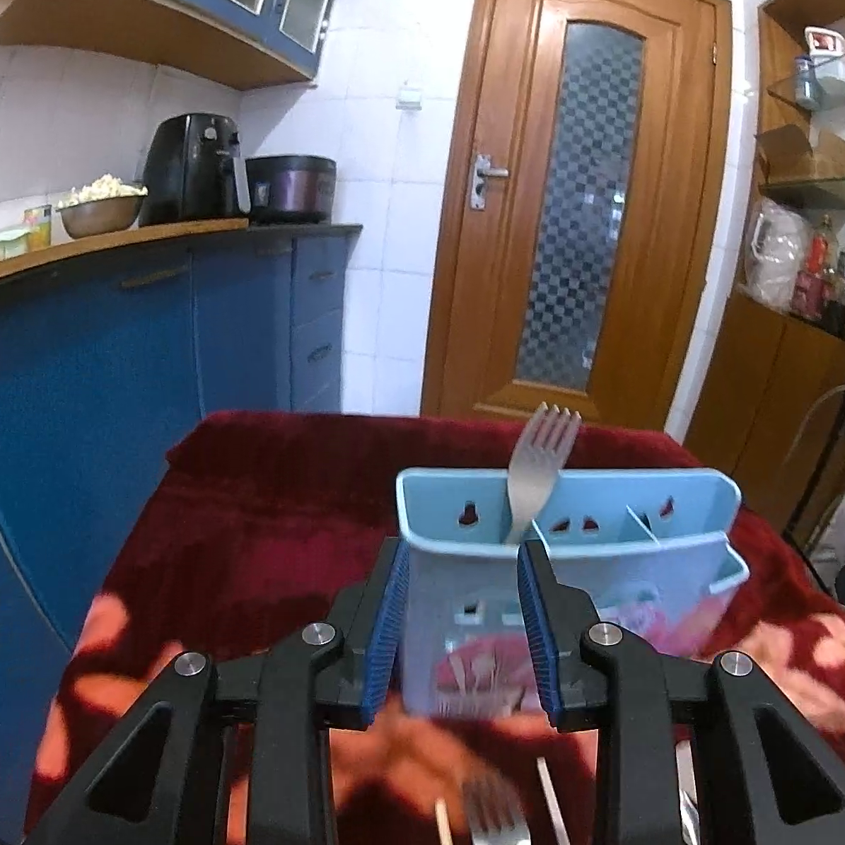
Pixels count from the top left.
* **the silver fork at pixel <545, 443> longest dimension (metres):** 0.057
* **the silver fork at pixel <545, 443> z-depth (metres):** 0.204
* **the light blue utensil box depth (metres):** 0.159
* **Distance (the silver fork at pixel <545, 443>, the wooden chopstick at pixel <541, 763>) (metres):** 0.157
